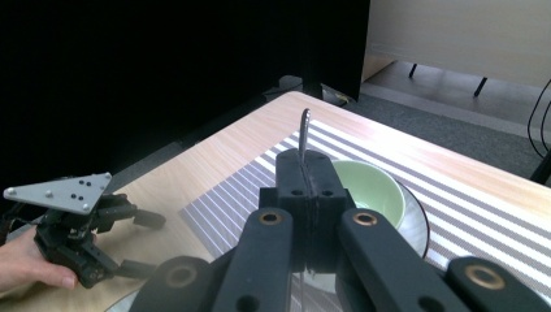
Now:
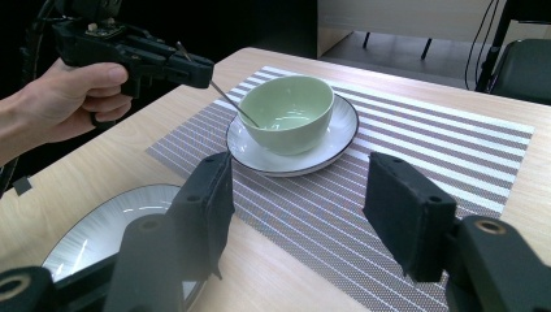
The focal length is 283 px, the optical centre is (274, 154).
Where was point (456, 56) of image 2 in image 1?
[516, 96]
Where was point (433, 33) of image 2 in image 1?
[493, 72]
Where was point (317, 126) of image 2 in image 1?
hidden
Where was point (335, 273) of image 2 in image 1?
out of view
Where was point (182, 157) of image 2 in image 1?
[215, 229]
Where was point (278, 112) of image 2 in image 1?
hidden
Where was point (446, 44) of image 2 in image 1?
[503, 82]
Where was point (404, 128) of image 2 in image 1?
[483, 239]
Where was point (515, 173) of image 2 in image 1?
out of view
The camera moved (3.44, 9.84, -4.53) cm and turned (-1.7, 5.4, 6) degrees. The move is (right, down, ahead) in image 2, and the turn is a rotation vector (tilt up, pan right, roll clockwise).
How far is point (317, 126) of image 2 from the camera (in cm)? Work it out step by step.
Match in image 1: hidden, so can't triangulate
Depth by eye ≈ 32.6 cm
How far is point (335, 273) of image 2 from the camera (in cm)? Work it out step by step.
Match in image 1: out of view, so can't triangulate
Depth by eye ≈ 26.2 cm
